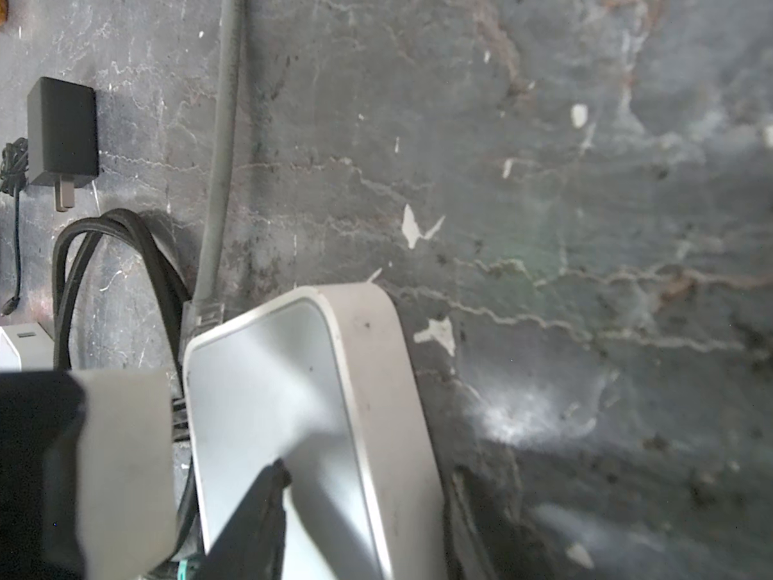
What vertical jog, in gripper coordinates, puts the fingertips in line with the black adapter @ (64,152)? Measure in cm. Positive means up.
2.3

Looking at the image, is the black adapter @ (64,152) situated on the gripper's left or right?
left

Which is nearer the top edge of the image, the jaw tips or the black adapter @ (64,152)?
the black adapter @ (64,152)

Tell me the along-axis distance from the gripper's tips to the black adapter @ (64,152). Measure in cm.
16.7

